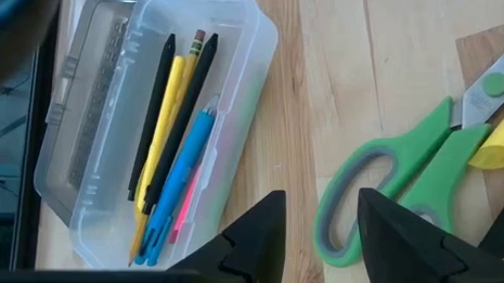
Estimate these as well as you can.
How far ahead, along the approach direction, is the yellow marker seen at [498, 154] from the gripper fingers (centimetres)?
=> Roughly 4.0 centimetres.
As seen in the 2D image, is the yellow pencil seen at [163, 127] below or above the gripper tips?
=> The yellow pencil seen at [163, 127] appears above the gripper tips in the 2D image.
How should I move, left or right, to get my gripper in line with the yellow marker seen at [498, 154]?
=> Should be right.
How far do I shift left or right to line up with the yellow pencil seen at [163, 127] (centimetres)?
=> From here, 11.4 centimetres left.
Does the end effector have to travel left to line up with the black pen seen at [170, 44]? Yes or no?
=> Yes
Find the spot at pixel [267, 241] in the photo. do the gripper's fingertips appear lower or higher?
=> In the photo, the gripper's fingertips appear higher than the spot at pixel [267, 241].
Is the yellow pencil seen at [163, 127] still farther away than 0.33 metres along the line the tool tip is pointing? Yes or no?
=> No
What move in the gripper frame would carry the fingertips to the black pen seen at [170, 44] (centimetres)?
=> Move 11.2 centimetres left, 3.5 centimetres up and 20.7 centimetres forward.
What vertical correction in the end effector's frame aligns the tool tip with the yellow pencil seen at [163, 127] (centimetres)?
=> Move 2.7 centimetres down.
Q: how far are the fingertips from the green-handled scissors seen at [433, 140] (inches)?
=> 3.2 inches.
